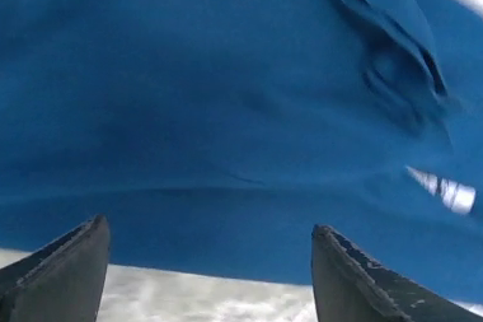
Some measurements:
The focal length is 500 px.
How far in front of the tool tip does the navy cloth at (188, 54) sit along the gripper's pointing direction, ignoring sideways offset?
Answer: 10.7 centimetres.
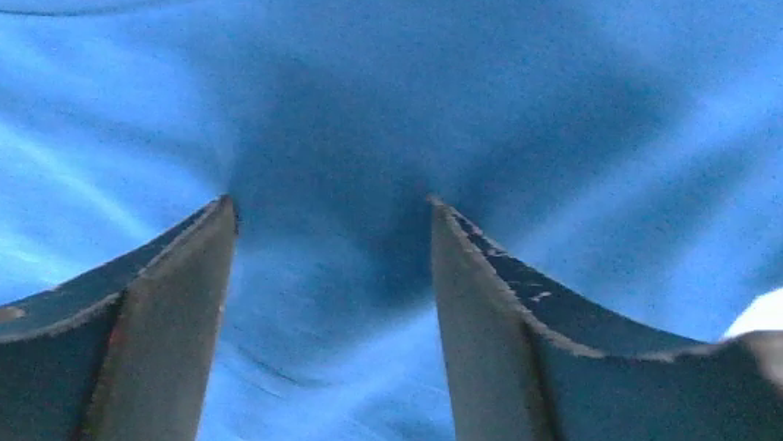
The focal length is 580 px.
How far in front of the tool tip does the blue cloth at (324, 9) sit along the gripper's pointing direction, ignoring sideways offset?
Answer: 2.5 centimetres.
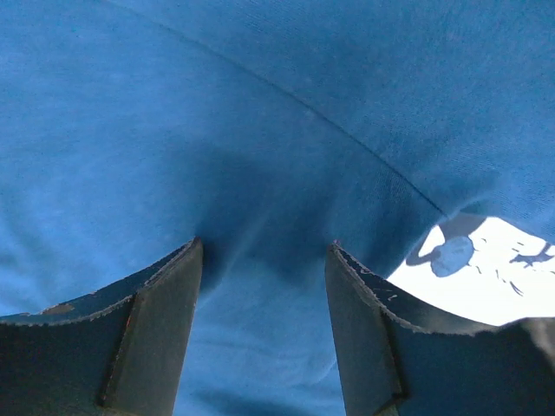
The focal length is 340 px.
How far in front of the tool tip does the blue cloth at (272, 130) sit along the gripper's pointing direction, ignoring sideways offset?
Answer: 2.2 centimetres.
